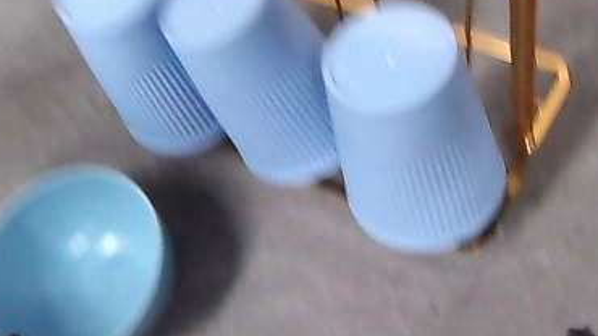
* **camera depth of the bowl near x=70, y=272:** 46 centimetres
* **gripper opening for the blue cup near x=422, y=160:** 6 centimetres
